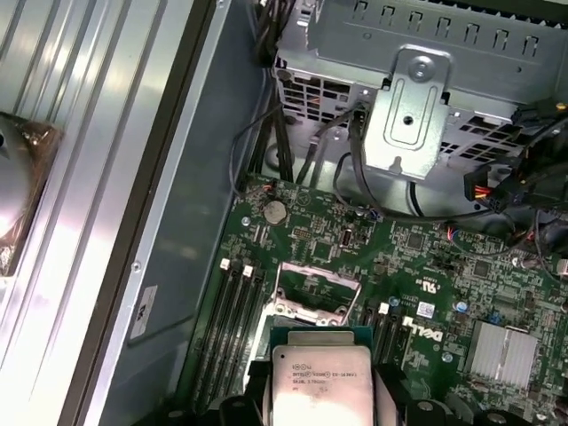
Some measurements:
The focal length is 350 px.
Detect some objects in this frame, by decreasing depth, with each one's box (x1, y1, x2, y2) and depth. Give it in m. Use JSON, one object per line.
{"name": "gray round object", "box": [264, 201, 288, 225], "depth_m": 0.309}
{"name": "black memory slot", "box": [193, 270, 240, 410], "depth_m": 0.306}
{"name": "black memory slot", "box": [224, 272, 264, 396], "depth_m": 0.304}
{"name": "black memory slot", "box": [205, 277, 250, 405], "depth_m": 0.302}
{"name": "green motherboard", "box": [178, 176, 568, 424], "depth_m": 0.298}
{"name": "black memory slot", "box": [380, 315, 402, 364], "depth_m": 0.296}
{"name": "black cable", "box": [534, 209, 565, 285], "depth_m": 0.292}
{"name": "silver heatsink", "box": [466, 321, 538, 389], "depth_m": 0.285}
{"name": "silver coin cell battery", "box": [272, 345, 374, 426], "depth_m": 0.149}
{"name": "gray round object", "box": [418, 401, 433, 412], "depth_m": 0.111}

